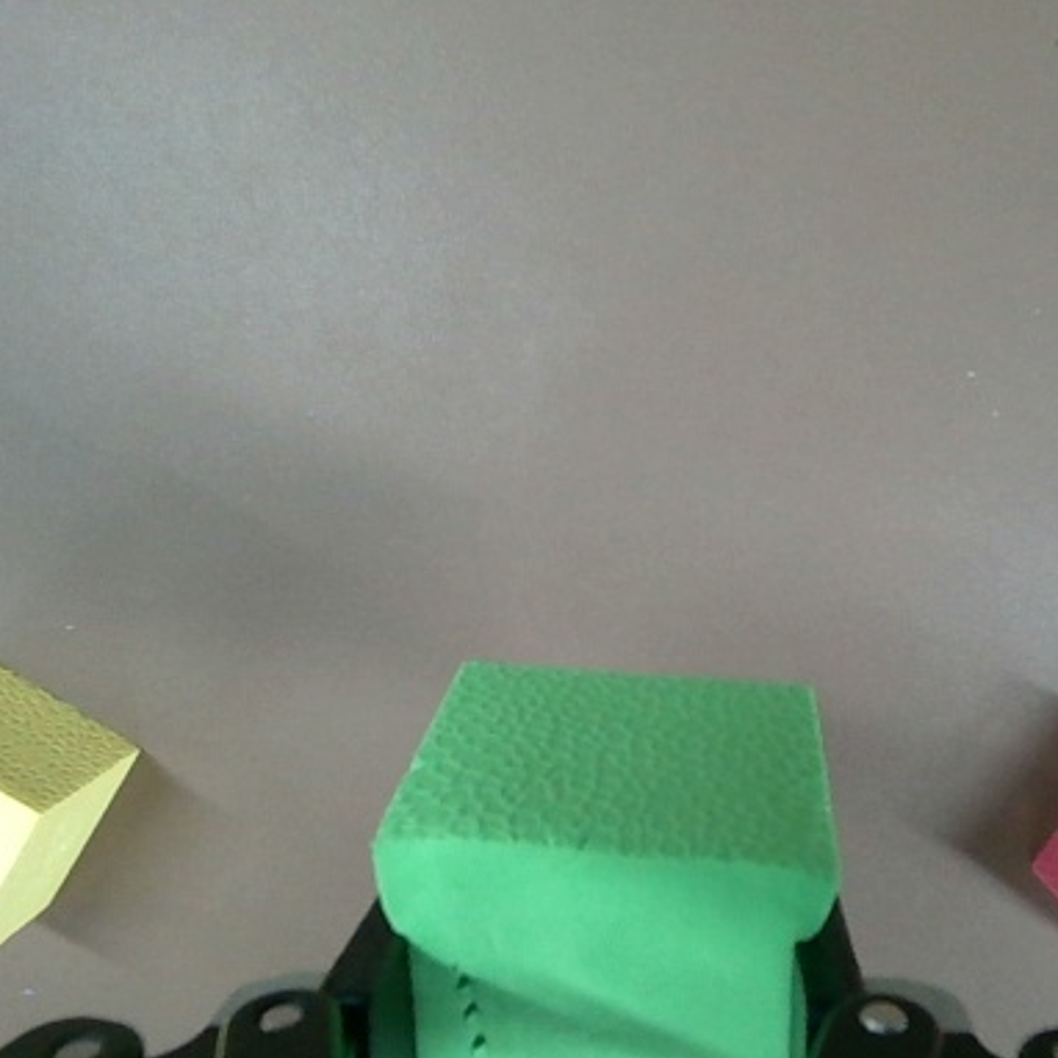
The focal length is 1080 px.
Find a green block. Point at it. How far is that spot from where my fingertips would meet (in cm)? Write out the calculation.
Where the fingertips would meet: at (608, 963), depth: about 16.4 cm
Green block: at (607, 857), depth: about 13.1 cm
Forward = object depth - fingertip depth = 13.1 - 16.4 = -3.3 cm
Right of the fingertips: about 0.2 cm
Down from the fingertips: about -2.6 cm
Total distance = sqrt(forward^2 + right^2 + down^2) = sqrt((-3.3)^2 + 0.2^2 + (-2.6)^2) = 4.2 cm
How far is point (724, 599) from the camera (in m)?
0.34
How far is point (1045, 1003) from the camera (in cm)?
36.2
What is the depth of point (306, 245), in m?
0.32
